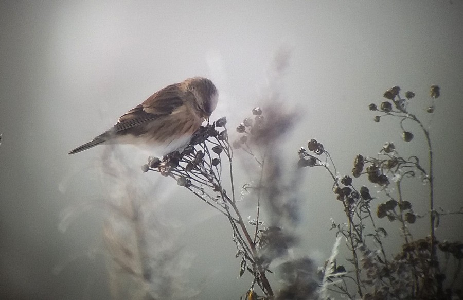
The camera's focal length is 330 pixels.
(1) Of the spot at (132, 242) and the perched bird at pixel (163, 117), which lies nearer to the camera?
A: the spot at (132, 242) B: the perched bird at pixel (163, 117)
Solution: A: the spot at (132, 242)
(2) Give the depth of the spot at (215, 29) relative to the camera.
A: 161 millimeters B: 544 millimeters C: 295 millimeters D: 87 millimeters
Solution: C: 295 millimeters
(3) Which of the spot at (270, 116) and the spot at (102, 48) is at the greater distance from the camera?
A: the spot at (270, 116) B: the spot at (102, 48)
Solution: B: the spot at (102, 48)
